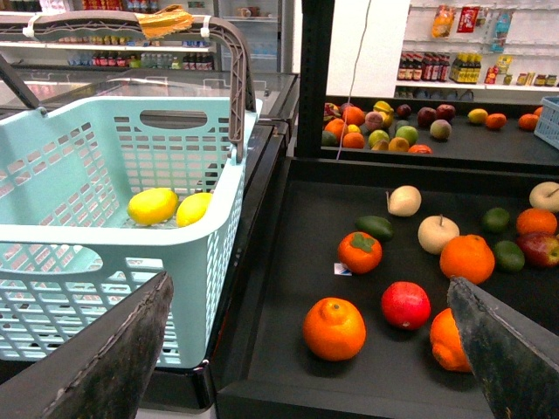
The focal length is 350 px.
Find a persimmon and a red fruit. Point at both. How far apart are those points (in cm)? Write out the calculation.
Persimmon: at (358, 251), depth ≈ 67.8 cm
Red fruit: at (406, 304), depth ≈ 55.7 cm
Gap across the image ≈ 8.7 cm
Depth gap = 67.8 - 55.7 = 12.1 cm
Total distance = √(gap across the image² + depth gap²) = √(8.7² + 12.1²) = 14.9 cm
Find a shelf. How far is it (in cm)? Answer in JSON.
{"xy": [297, 350], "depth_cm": 54.2}
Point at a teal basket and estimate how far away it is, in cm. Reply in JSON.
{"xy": [114, 263], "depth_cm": 24.0}
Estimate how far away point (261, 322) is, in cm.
58.8
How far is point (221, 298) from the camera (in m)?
0.43
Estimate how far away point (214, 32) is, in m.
0.31
